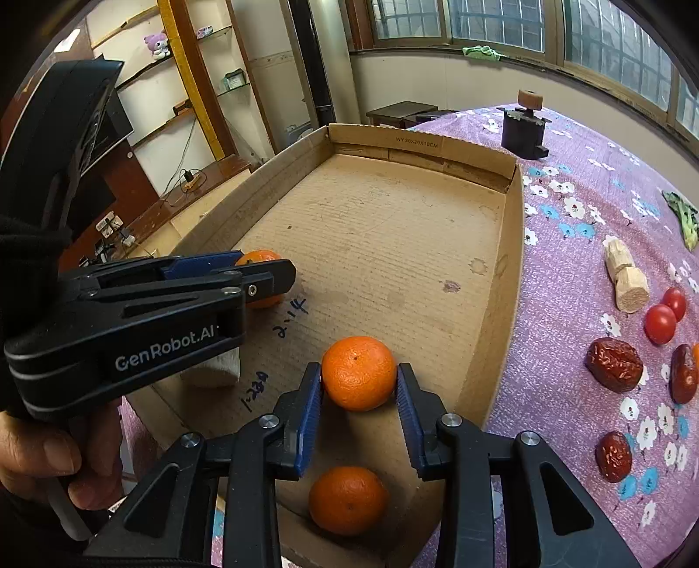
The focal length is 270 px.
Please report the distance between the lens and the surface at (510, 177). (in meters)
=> 0.198
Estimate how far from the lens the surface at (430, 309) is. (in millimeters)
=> 152
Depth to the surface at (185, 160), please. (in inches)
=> 55.8
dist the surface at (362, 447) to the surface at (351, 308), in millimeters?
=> 77
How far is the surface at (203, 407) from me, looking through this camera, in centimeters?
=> 13.0
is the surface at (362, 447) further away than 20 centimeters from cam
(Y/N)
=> N
